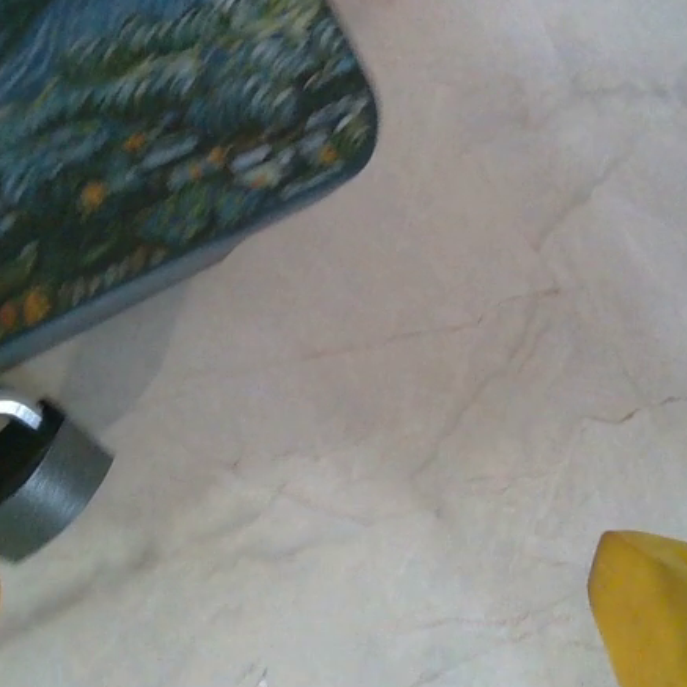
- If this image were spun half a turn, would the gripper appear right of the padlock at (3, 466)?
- No
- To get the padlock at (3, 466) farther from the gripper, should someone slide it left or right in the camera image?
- Left
